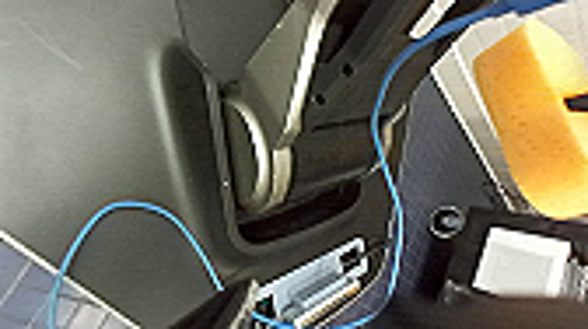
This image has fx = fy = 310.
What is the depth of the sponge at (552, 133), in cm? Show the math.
True size ≈ 19.2 cm
Edges: (515, 33), (581, 210)
Apparent size = √((581 − 515)² + (210 − 33)²) = 189 px
Distance from the camera = focal length × true size / apparent size = 310 × 19.2 / 189 = 31.5 cm
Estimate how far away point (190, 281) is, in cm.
31.0
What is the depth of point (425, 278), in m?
1.31
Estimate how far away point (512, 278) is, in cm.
98.7
